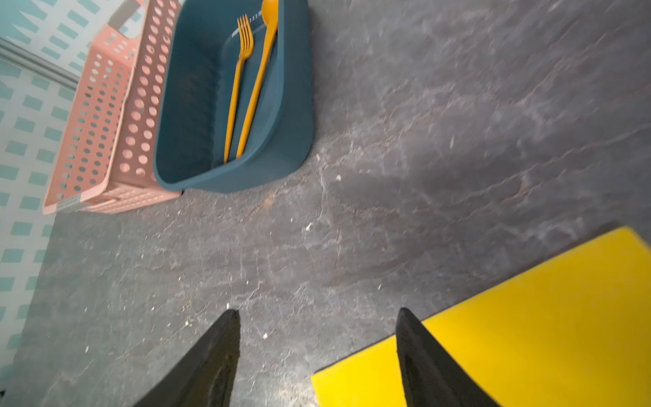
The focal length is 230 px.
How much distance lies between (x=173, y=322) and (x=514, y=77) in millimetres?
375

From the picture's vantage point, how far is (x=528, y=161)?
0.14 m

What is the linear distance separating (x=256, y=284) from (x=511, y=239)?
7.75 inches

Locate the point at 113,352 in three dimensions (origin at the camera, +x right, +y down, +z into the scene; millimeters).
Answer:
(-282, 186, 308)

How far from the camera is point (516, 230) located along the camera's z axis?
0.459 feet

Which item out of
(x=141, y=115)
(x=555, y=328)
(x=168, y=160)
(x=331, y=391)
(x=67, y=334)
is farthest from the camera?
(x=67, y=334)

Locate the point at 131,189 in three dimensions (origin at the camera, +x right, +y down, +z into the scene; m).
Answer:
(-0.224, -0.015, 0.260)

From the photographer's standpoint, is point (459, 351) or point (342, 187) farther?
point (342, 187)

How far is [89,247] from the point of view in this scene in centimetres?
41.6

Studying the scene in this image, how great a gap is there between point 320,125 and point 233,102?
12.9cm

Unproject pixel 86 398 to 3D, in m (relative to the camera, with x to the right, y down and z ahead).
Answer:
(-0.326, 0.249, 0.317)

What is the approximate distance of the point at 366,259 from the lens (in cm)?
17.6

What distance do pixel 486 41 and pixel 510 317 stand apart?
17.0 cm

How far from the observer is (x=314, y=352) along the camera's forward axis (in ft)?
0.59

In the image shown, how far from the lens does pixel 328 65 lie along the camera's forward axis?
227mm

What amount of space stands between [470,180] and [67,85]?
1.01 metres

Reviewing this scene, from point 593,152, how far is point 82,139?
1.943 ft

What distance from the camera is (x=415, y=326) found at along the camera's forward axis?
82 mm

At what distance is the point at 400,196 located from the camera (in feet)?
0.57

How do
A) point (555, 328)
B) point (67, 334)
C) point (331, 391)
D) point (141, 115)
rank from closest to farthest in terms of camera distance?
point (555, 328), point (331, 391), point (141, 115), point (67, 334)

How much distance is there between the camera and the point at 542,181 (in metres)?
0.14

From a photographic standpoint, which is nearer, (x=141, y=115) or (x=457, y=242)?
(x=457, y=242)

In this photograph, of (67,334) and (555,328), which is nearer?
(555,328)
